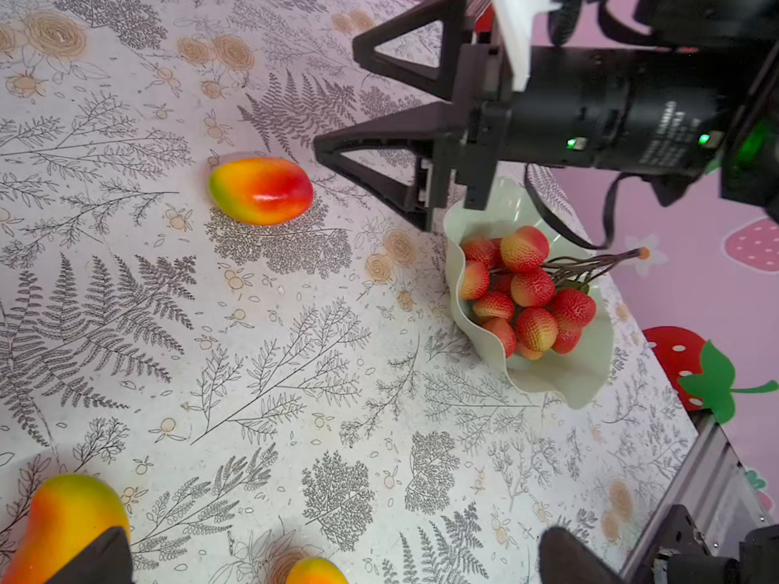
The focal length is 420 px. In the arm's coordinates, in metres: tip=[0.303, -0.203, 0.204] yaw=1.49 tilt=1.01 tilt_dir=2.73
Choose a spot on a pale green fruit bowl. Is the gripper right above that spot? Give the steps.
Pale green fruit bowl: pixel (571, 375)
Going straight down, the gripper lands at: (187, 539)
Offset right in the image ≈ 0.336 m
Offset up in the image ≈ 0.129 m
Image right, in the arm's axes = (cos(yaw), sin(yaw)) = (cos(1.49), sin(1.49)) = (0.081, 0.997)
Image up, in the arm's axes = (-sin(yaw), cos(yaw)) = (-0.997, 0.081)
Move = offset right × image right + offset up × image up = 0.336 × (0.081, 0.997) + 0.129 × (-0.997, 0.081) = (-0.101, 0.345) m
Goal = tip + move = (0.303, -0.203) + (-0.101, 0.345) = (0.202, 0.142) m
Length of the move = √((-0.101)² + 0.345²) = 0.359 m
Lined up (within 0.02 m)? 0.359 ≥ 0.02, so no
